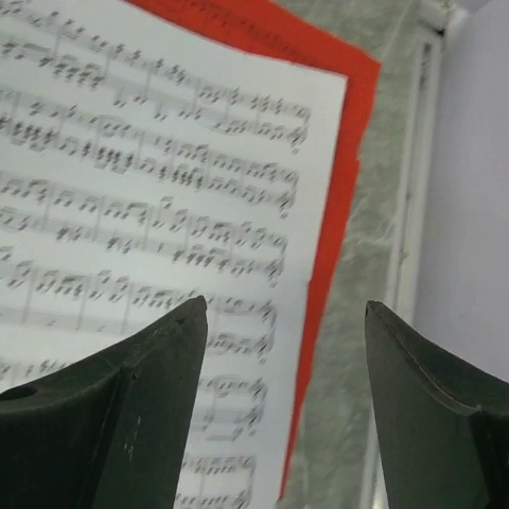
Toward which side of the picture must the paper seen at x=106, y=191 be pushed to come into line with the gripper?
right
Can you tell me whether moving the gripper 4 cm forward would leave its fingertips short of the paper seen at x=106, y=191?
yes
